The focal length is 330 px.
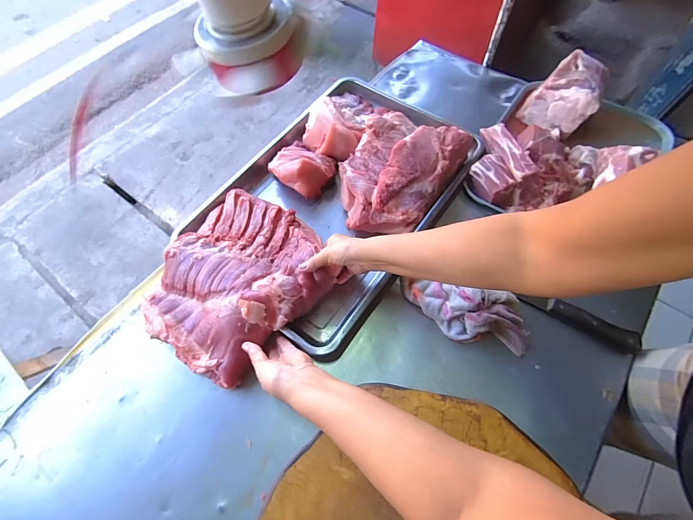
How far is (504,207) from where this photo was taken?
672 mm

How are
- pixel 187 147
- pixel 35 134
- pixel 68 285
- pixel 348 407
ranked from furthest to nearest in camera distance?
pixel 35 134 → pixel 187 147 → pixel 68 285 → pixel 348 407

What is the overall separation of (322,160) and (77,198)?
5.493 ft

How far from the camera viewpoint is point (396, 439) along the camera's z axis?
1.045 ft

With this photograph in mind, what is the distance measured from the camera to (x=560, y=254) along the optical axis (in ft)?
1.042

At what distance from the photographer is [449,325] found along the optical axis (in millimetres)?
571

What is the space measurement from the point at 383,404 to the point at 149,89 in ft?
8.908

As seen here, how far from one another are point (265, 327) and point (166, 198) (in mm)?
1459

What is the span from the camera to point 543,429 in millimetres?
512

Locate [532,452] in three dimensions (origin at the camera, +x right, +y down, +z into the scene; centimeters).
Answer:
(22.9, 23.8, 40.7)

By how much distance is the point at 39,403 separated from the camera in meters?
0.536

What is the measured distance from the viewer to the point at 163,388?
546 mm

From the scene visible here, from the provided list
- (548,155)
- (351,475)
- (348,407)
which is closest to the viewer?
(348,407)

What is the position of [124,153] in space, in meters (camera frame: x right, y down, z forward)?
(-1.200, -0.572, 1.778)

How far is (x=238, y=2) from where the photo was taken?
9.55 inches

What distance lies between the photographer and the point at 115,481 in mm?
488

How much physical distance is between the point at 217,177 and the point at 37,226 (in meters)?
0.882

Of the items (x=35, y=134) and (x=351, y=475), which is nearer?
(x=351, y=475)

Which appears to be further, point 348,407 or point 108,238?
point 108,238

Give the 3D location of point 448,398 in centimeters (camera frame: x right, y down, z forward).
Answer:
(13.6, 18.5, 43.9)

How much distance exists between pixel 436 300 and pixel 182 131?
1816 mm

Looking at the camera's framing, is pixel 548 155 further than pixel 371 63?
No

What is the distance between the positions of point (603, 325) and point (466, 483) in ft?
1.426
